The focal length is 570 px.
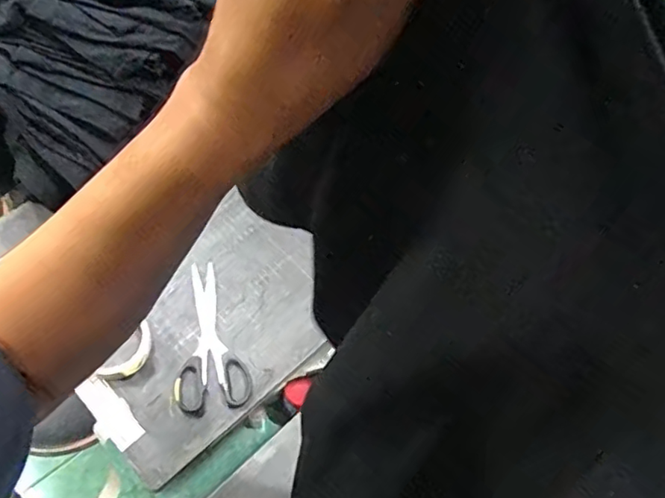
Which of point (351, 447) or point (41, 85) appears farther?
point (41, 85)

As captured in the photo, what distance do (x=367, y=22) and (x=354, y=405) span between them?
16.5 centimetres

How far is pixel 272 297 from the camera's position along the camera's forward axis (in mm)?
779

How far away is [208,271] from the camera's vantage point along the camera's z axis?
786mm

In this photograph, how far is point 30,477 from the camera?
1.435 metres

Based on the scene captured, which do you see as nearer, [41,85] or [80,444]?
[41,85]

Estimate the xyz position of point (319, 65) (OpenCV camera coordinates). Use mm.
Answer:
(-4, -61, 188)

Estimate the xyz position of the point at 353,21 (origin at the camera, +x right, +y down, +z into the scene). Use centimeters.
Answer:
(0.6, -7.1, 17.8)

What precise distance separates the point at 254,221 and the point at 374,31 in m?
0.657

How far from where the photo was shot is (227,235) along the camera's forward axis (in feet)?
2.710

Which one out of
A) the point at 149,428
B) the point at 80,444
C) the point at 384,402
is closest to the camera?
the point at 384,402

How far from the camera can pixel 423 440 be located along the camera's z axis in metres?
0.245

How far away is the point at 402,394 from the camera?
0.245m

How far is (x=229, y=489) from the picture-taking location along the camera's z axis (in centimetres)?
63.4

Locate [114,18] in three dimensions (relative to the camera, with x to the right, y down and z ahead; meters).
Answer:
(-0.309, -0.327, 0.790)

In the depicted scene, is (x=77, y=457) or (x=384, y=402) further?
(x=77, y=457)

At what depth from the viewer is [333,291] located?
1.018 ft

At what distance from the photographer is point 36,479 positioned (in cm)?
143.9

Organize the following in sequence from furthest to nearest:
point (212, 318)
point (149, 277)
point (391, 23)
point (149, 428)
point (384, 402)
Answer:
point (212, 318), point (149, 428), point (149, 277), point (384, 402), point (391, 23)

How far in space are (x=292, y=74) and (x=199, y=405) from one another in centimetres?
57.7

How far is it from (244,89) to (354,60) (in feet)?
0.128

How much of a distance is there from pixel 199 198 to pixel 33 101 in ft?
2.113

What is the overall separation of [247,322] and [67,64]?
0.443 metres
